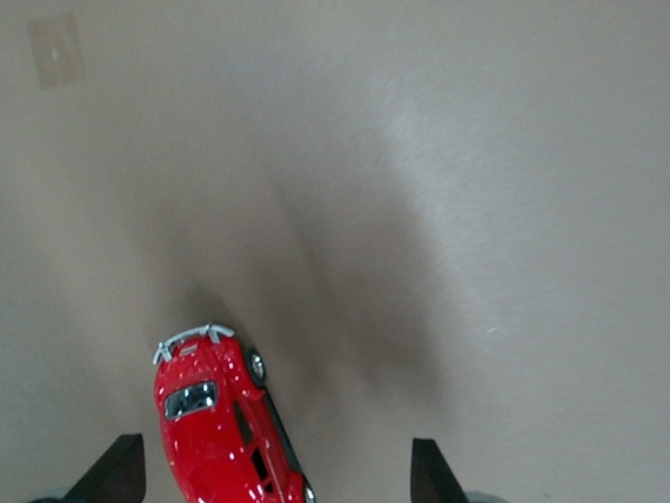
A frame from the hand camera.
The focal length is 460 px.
Operator: The red toy seen at (234, 464) is the target. How far do I shift sideways and vertically to align?
A. 0.02 m to the right / 0.02 m down
B. 0.02 m to the left / 0.02 m down
Robot: B.
Operator: I want to know how far the red toy seen at (234, 464) is from the camera.
A. 0.04 m
B. 0.18 m
C. 0.40 m
D. 0.08 m
Robot: B.
